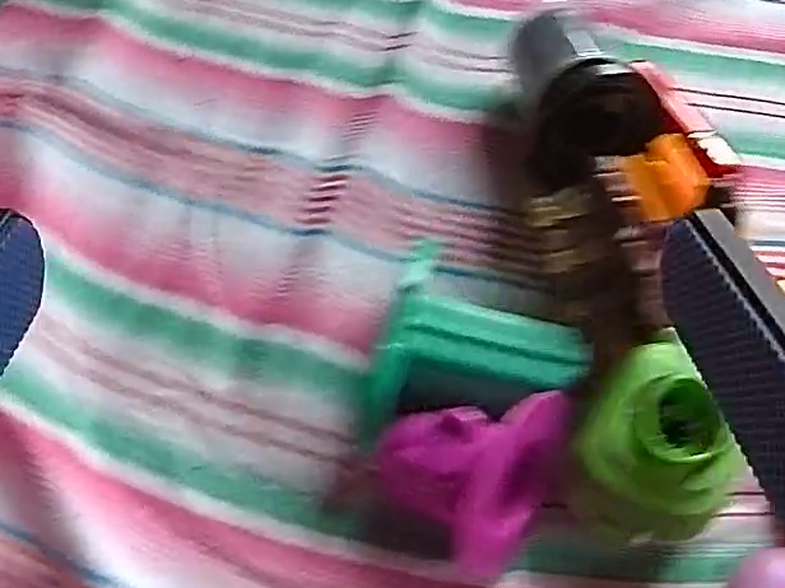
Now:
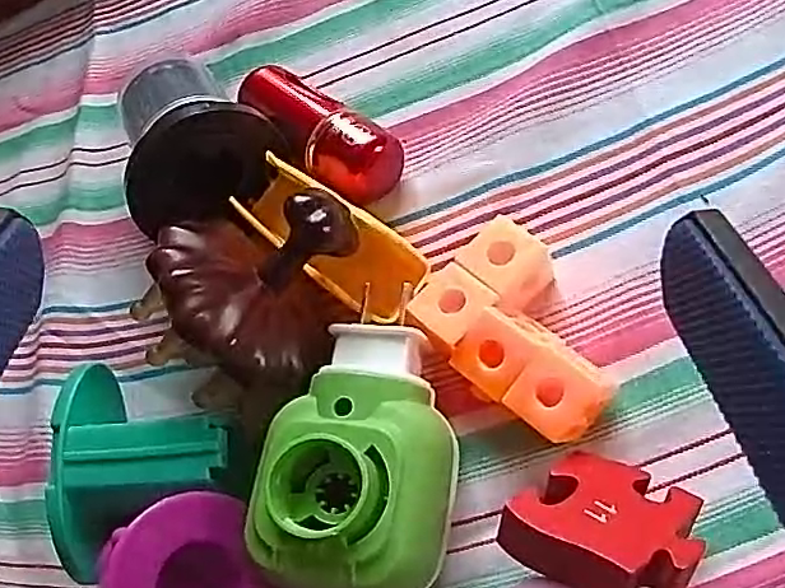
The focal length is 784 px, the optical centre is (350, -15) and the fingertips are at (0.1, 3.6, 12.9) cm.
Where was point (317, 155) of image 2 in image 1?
[680, 157]
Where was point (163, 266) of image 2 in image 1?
[606, 188]
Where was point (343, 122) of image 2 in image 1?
[713, 143]
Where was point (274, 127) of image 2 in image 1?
[657, 118]
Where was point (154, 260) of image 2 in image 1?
[602, 177]
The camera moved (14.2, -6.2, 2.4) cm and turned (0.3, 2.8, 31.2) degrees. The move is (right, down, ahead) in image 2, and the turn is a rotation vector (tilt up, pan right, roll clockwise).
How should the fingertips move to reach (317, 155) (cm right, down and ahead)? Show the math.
Match in image 1: (680, 157)
Lens distortion: too large to triangulate
Depth by eye ≈ 25.1 cm
Right of the camera = (x − centre x) × depth / focal length = (317 − 350) × 25.1 / 784 = -1.1 cm
Down from the camera = (y − centre y) × depth / focal length = (155 − (-15)) × 25.1 / 784 = 5.4 cm
Offset = (right, down, depth) − fingertips = (-1.1, 5.4, 25.1) − (0.1, 3.6, 12.9) = (-1.2, 1.8, 12.2) cm
Is that point where the fingertips would close? no
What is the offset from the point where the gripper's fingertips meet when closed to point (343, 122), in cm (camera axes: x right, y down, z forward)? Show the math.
Match in image 1: (713, 143)
Lens distortion: too large to triangulate
Depth by eye ≈ 25.4 cm
Right of the camera = (x − centre x) × depth / focal length = (343 − 350) × 25.4 / 784 = -0.2 cm
Down from the camera = (y − centre y) × depth / focal length = (122 − (-15)) × 25.4 / 784 = 4.4 cm
Offset = (right, down, depth) − fingertips = (-0.2, 4.4, 25.4) − (0.1, 3.6, 12.9) = (-0.3, 0.8, 12.5) cm
Is that point where the fingertips would close? no
